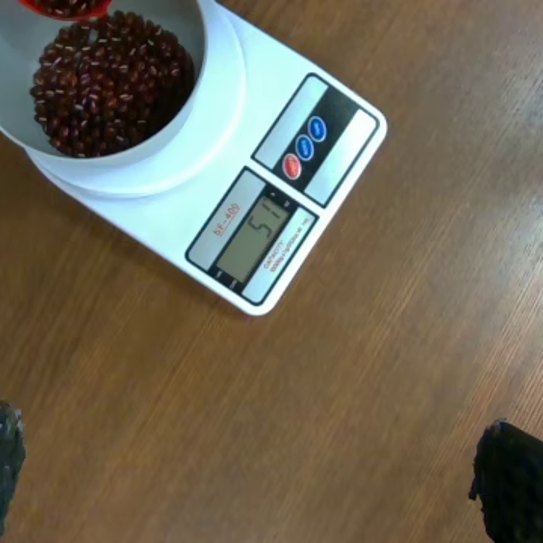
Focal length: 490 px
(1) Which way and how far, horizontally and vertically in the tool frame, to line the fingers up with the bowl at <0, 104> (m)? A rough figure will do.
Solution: Left by 0.13m; up by 0.04m.
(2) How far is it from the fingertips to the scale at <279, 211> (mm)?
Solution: 219mm.
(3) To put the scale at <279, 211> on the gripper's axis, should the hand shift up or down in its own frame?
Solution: Down.
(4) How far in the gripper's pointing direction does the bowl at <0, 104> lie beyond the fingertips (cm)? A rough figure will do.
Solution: 19cm.
